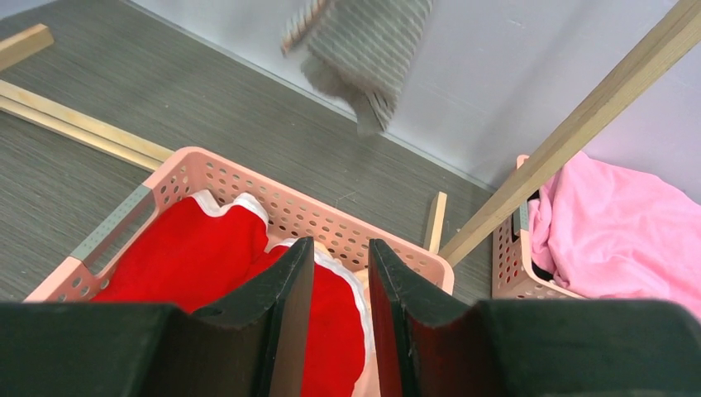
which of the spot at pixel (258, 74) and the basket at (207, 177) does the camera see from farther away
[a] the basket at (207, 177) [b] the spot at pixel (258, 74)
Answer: [b] the spot at pixel (258, 74)
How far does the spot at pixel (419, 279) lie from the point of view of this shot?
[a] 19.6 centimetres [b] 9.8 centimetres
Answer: [b] 9.8 centimetres
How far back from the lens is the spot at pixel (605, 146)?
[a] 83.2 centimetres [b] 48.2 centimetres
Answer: [b] 48.2 centimetres
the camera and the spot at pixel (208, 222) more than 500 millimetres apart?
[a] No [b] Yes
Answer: [a] No
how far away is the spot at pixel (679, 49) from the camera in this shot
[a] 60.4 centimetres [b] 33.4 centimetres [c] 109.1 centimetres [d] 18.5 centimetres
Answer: [d] 18.5 centimetres
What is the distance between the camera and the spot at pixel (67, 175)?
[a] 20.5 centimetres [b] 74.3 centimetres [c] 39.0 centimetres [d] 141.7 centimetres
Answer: [c] 39.0 centimetres
